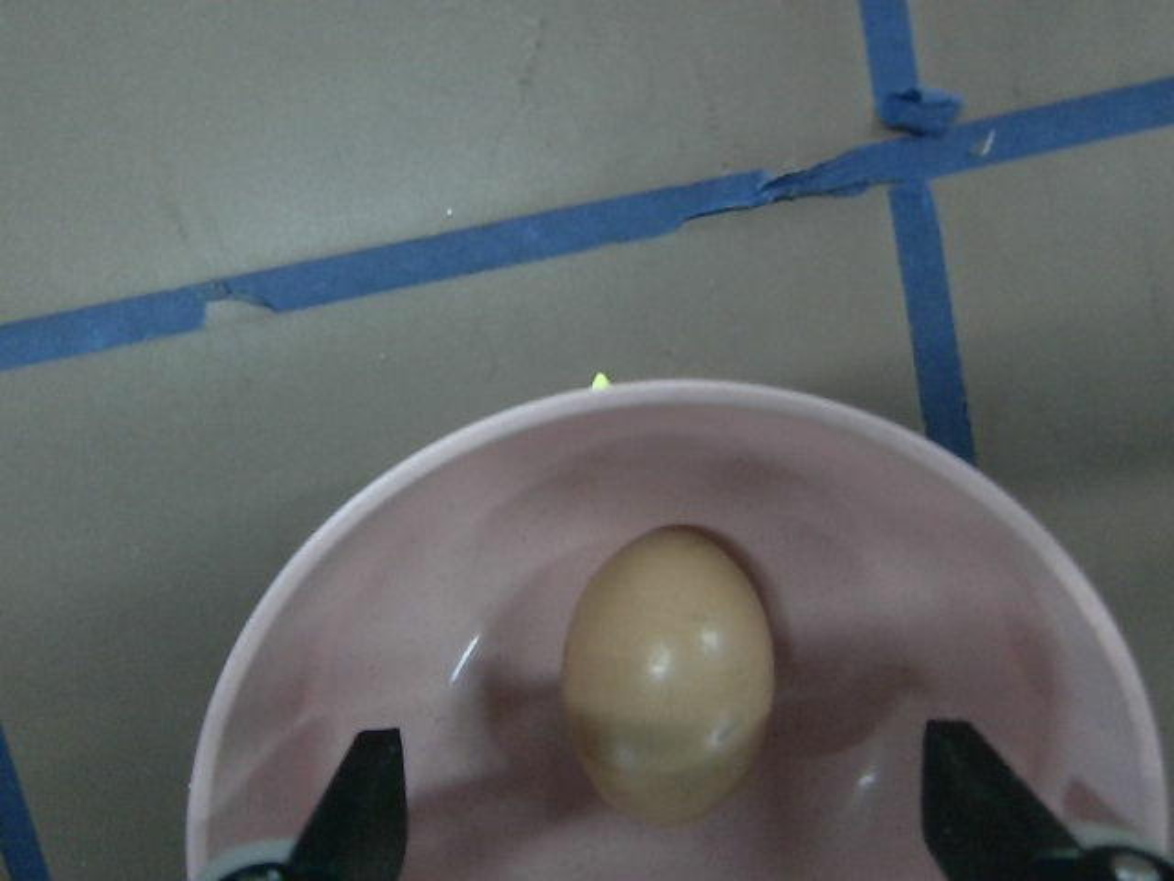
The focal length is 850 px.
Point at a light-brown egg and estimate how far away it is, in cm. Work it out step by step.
Position in the image: (670, 652)
Endpoints: (667, 529), (667, 823)
Apparent size = 823 - 529 = 294 px
Actual size ~ 5.8 cm
Depth = focal length * actual size / apparent size = 850 * 5.8 / 294 = 16.8 cm
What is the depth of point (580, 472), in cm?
16.8
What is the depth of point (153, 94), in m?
0.184
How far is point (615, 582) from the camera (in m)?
0.171
